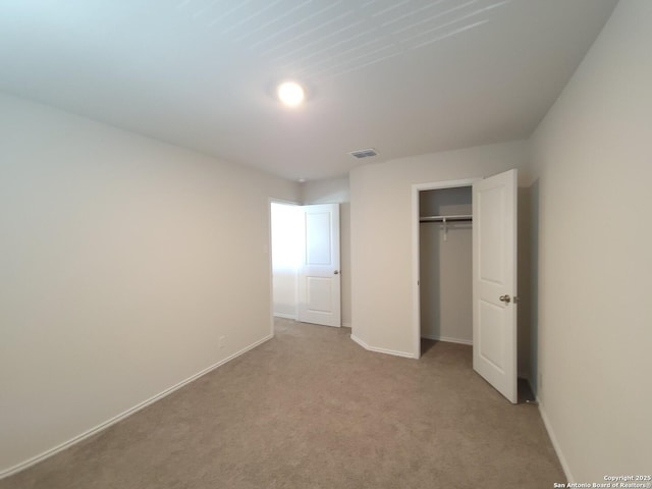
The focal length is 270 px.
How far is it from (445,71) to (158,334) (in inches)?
122

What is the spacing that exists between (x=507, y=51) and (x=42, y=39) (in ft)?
7.53

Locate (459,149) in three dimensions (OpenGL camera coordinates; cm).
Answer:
(149, 106, -297)

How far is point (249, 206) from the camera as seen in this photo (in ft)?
11.8

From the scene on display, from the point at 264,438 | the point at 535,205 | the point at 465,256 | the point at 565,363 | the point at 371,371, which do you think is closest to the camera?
the point at 565,363

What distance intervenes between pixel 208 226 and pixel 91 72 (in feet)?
5.59

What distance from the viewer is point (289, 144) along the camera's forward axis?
8.78 feet

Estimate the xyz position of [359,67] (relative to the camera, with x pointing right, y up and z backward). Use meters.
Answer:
(0.19, 0.99, -1.49)

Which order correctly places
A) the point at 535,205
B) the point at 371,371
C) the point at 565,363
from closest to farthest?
the point at 565,363
the point at 535,205
the point at 371,371

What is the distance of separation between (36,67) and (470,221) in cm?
413

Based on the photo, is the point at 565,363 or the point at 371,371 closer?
the point at 565,363

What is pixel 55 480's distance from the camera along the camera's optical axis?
65.4 inches

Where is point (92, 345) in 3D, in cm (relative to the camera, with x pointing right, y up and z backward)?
(-183, -79, -208)

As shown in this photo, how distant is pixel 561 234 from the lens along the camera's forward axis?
1730 millimetres

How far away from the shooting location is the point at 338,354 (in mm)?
3406

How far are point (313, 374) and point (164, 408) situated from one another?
1.41 meters

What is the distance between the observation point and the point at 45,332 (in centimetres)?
185

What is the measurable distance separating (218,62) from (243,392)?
8.82ft

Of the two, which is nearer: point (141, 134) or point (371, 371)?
point (141, 134)

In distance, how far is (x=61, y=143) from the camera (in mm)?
1938

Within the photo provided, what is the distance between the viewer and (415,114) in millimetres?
2068

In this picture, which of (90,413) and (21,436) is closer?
(21,436)

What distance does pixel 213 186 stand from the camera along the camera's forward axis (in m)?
3.10
